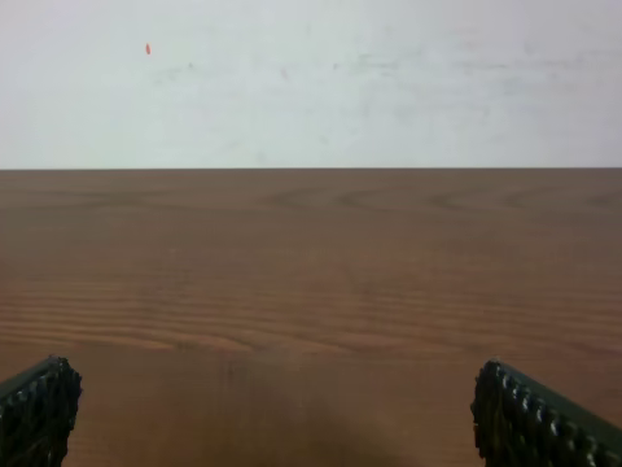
Query: Relative to the camera, is the spot at pixel (292,266) farther off than the spot at pixel (296,336)? Answer yes or no.
Result: yes
Query: What's the spatial distance between the spot at pixel (296,336) and the spot at pixel (97,153)? Report lengths in centimetres. Just the number.
Result: 44.7
Query: Depth reading at the spot at pixel (340,317)? Report lengths in centimetres. Just the number.
Result: 35.2
Query: In this picture, how far from the camera is the spot at pixel (350,191)? Report lengths in centimetres. Just the number.
Result: 55.6
